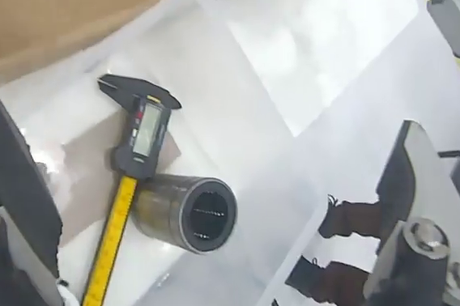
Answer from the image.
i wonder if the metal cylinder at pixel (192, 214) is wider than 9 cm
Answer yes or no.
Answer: no
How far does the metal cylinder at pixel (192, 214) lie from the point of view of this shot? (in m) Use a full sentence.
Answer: Looking through the camera, the metal cylinder at pixel (192, 214) is about 0.265 m away.
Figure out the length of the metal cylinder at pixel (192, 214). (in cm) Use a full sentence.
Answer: The span of the metal cylinder at pixel (192, 214) along its longest direction is 7.4 cm.
